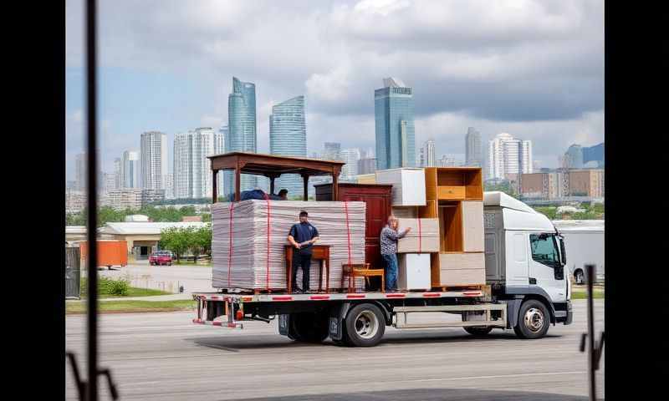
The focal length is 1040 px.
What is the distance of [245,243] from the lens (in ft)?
66.2

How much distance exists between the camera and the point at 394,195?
2256cm

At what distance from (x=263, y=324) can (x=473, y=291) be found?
9309mm

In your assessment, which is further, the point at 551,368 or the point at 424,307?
the point at 424,307

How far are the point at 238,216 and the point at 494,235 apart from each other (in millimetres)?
6052

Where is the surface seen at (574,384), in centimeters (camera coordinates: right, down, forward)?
(353, 270, 1527)

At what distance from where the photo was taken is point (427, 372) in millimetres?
17078

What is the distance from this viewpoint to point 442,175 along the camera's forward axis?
22.6 meters

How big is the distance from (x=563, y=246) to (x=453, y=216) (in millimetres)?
2659

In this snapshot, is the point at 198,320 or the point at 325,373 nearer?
the point at 325,373

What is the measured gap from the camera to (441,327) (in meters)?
21.5

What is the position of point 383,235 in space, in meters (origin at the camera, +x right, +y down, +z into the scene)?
(1.02, 0.72, 21.69)

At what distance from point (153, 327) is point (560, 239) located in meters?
12.1

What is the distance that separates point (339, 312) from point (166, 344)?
182 inches

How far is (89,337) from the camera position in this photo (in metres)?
4.20

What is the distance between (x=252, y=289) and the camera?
2008 centimetres

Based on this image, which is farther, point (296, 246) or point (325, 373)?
point (296, 246)

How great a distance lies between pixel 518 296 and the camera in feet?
74.8

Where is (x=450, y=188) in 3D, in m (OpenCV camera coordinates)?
(2.52, -0.26, 22.66)

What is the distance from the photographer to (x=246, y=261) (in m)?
20.2

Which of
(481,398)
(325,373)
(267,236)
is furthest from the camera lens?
(267,236)

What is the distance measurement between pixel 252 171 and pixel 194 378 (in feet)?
22.9

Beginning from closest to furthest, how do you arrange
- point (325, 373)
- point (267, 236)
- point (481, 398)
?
point (481, 398) < point (325, 373) < point (267, 236)
